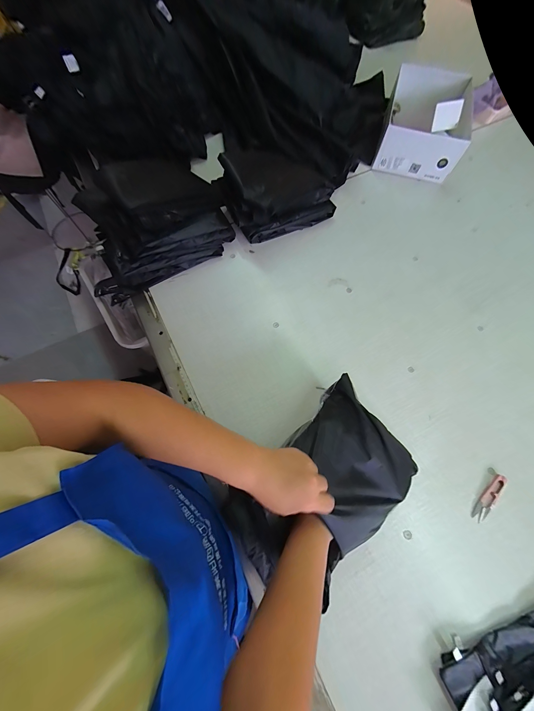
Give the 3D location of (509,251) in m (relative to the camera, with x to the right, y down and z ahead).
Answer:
(0.700, -0.301, 0.730)

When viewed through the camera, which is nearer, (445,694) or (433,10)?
(445,694)

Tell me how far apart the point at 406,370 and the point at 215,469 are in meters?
0.48

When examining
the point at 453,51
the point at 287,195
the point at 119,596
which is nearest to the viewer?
the point at 119,596

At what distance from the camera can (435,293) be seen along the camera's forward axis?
0.67 meters

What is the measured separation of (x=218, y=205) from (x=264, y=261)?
0.660 feet

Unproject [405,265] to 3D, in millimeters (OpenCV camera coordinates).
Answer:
(383, -251, 701)

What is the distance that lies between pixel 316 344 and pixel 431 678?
0.59m

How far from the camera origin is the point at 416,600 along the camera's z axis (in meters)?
0.43

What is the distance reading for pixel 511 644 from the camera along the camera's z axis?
1.342 ft

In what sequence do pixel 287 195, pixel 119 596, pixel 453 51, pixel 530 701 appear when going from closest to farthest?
pixel 119 596, pixel 530 701, pixel 287 195, pixel 453 51

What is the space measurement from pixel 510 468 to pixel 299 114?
1.25 metres

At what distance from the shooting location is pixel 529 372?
58.3cm

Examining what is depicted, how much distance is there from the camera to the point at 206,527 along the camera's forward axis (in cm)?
34.8

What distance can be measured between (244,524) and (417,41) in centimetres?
226.0

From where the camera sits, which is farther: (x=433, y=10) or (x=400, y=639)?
(x=433, y=10)

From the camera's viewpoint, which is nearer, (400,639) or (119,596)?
(119,596)

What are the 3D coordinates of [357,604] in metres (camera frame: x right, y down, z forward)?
(0.153, 0.423, 0.430)

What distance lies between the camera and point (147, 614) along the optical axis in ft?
0.56

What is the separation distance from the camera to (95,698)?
0.13 meters

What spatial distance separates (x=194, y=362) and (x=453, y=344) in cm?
62.4

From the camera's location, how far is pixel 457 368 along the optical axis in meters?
0.59

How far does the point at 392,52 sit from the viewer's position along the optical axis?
4.281ft
